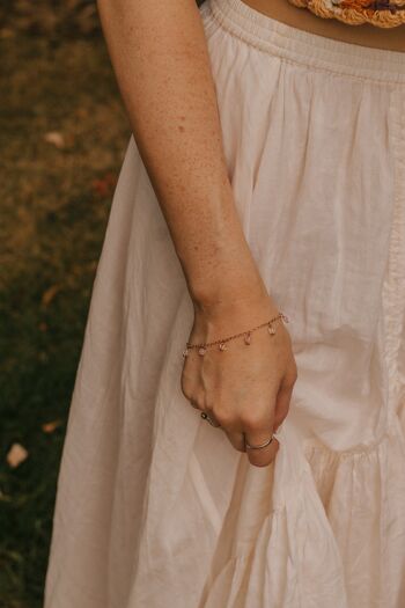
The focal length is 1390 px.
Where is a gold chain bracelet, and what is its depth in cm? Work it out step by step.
Location: (243, 334)
Opposite edges: (183, 354), (288, 319)
Span in the image = sqrt((288 - 183)^2 + (354 - 319)^2) = 111 px
True span: about 6.9 cm
Distance from the camera = focal length * true span / span in the image = 1390 * 6.9 / 111 = 86.4 cm
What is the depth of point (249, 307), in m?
0.85
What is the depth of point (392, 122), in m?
0.86
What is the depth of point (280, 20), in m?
0.87
